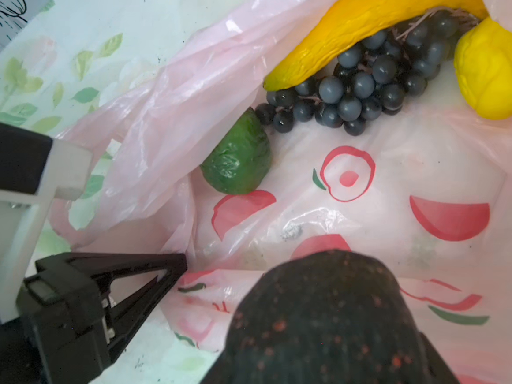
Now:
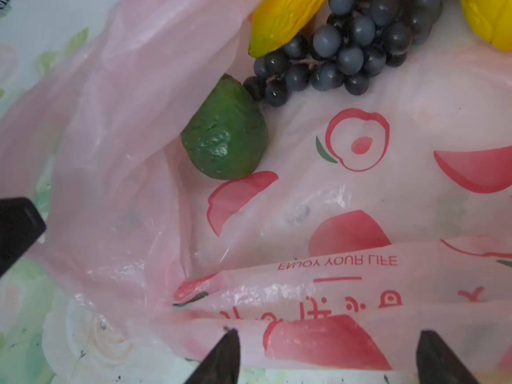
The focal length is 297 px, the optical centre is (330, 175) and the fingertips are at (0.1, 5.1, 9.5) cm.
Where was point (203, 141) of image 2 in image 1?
[216, 163]
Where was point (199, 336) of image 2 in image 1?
[192, 319]
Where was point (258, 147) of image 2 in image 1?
[261, 170]
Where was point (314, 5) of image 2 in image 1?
[323, 61]
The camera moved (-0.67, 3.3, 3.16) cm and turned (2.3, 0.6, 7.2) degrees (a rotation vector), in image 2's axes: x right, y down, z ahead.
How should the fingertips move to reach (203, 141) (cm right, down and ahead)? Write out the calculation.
Same point in image 1: (216, 163)
Lens distortion: small
Without the rotation = (216, 163) rotated by (-2.3, -0.6, -7.2) degrees = (213, 190)
Shift in y = 190 - 141 = 49 px
Pixels from centre = 190 - 175 = 15 px
Depth = (focal length * move down - pixels from centre * move ahead) / shift = (297 * 3.3 - 15 * 3.16) / 49 = (980.1 - 47.4) / 49 = 932.7 / 49 = 19.0 cm
Right of the camera: about -8.1 cm
Down from the camera: about -2.0 cm
Offset = (right, down, depth) - fingertips = (-8.1, -2.0, 19.0) - (0.1, 5.1, 9.5) = (-8.2, -7.1, 9.5) cm
Between the fingers? no
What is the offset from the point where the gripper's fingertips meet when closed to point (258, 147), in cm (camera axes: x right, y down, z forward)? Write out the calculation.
Same point in image 1: (261, 170)
Lens distortion: small
Without the rotation = (261, 170) rotated by (-2.3, -0.6, -7.2) degrees = (258, 191)
Shift in y = 191 - 147 = 44 px
Pixels from centre = 191 - 175 = 16 px
Depth = (focal length * move down - pixels from centre * move ahead) / shift = (297 * 3.3 - 16 * 3.16) / 44 = (980.1 - 50.56) / 44 = 929.54 / 44 = 21.1 cm
Right of the camera = (x - centre x) * depth / focal length = (258 - 330) * 21.1 / 297 = -5.1 cm
Down from the camera = (y - centre y) * depth / focal length = (147 - 175) * 21.1 / 297 = -2.0 cm
Offset = (right, down, depth) - fingertips = (-5.1, -2.0, 21.1) - (0.1, 5.1, 9.5) = (-5.2, -7.1, 11.6) cm
Between the fingers? no
